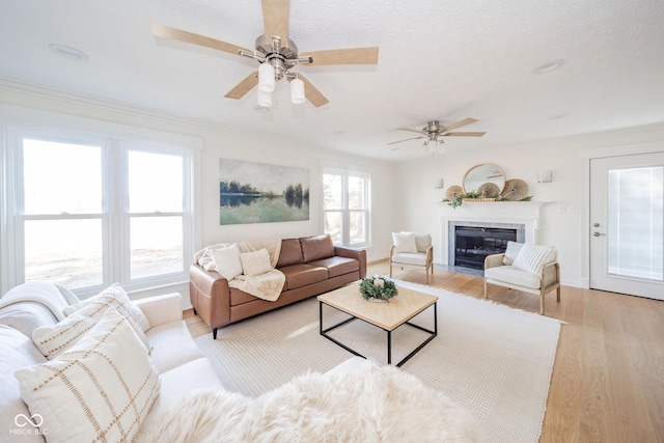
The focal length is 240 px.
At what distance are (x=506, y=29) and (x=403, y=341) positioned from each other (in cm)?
258

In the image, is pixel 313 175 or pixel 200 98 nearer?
pixel 200 98

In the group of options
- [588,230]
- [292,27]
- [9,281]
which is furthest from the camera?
[588,230]

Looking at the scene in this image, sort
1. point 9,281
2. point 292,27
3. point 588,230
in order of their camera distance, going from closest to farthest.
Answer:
point 292,27 < point 9,281 < point 588,230

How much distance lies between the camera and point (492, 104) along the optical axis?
8.76 feet

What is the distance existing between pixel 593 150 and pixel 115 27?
5.80 meters

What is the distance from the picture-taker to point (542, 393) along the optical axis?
171 cm

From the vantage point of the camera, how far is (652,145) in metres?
3.31

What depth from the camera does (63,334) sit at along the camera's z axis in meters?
1.09

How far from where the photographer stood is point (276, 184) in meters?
3.97

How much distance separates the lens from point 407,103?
8.61 ft

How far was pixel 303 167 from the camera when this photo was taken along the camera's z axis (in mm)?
4328

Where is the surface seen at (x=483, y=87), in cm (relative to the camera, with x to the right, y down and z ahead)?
(145, -127, 230)

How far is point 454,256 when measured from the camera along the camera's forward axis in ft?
16.8

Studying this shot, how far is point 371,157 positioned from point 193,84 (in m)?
3.96

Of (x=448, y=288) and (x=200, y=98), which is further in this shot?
(x=448, y=288)

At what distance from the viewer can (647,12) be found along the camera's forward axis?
142 centimetres

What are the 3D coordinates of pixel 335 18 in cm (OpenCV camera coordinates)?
(2, -122, 145)

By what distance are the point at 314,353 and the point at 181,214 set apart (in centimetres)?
246

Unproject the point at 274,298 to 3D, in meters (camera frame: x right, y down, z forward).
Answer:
(-0.66, 0.88, 2.75)

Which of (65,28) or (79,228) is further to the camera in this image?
(79,228)

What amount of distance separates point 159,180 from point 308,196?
224cm

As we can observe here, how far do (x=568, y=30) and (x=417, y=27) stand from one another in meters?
0.98
